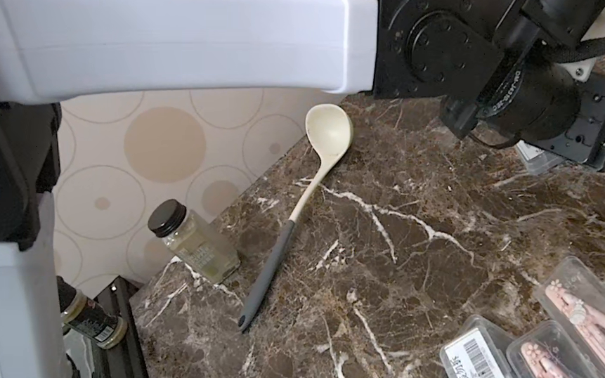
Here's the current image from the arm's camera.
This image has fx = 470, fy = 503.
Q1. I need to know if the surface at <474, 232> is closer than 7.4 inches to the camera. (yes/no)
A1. No.

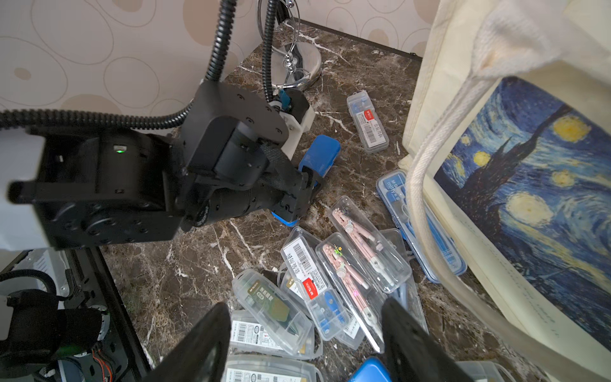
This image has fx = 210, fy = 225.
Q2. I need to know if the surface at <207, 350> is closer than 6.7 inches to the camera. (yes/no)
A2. Yes.

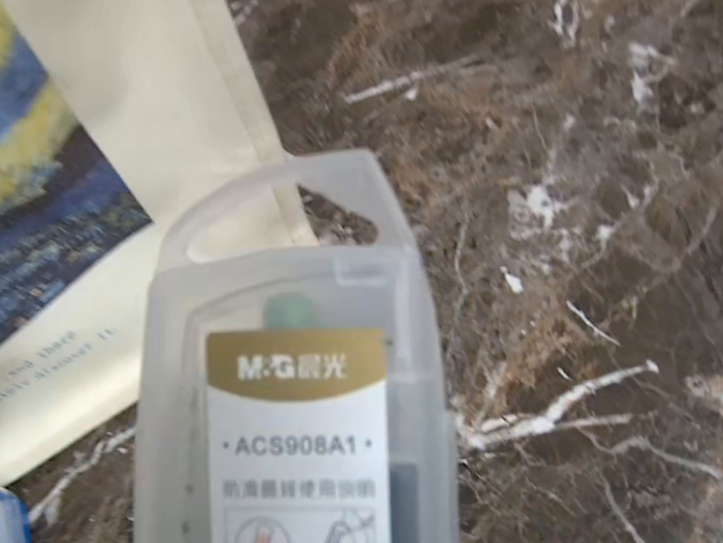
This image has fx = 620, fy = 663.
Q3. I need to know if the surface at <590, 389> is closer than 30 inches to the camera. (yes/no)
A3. Yes.

